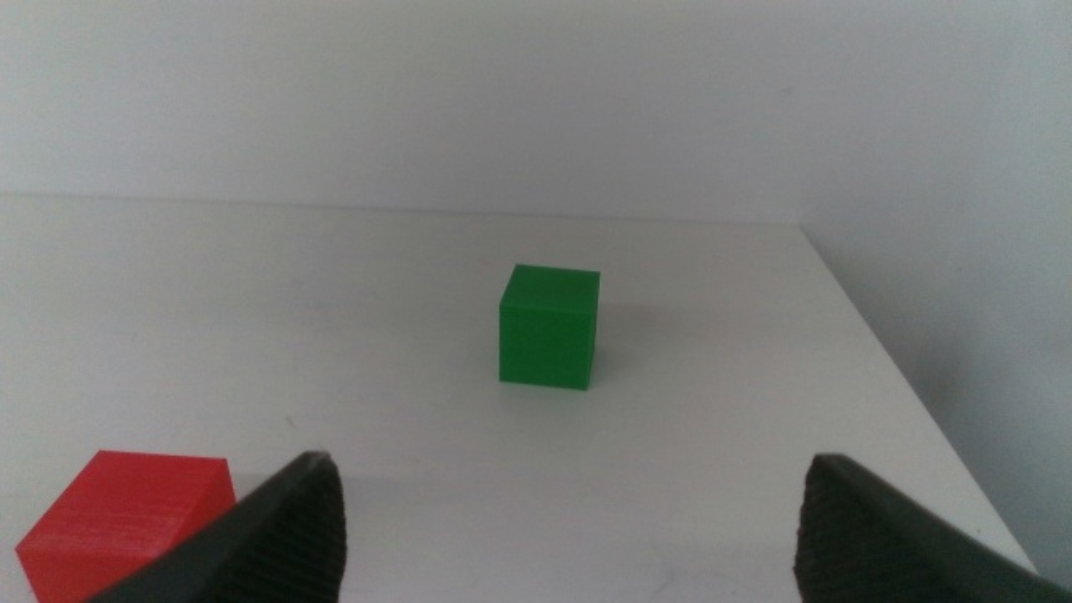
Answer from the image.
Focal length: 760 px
Planning a pinch grasp on the green cube located at [551, 327]: how wide is it (m)? Digits only.
=> 0.052
From the camera, how far is the red cube located at [126, 523] (m)? Digits only.
=> 0.267
What depth does the camera see the green cube located at [551, 327] at (m)? Digits only.
=> 0.412
Can you measure the green cube located at [551, 327] to the red cube located at [126, 523] (m)? Digits only.
=> 0.220
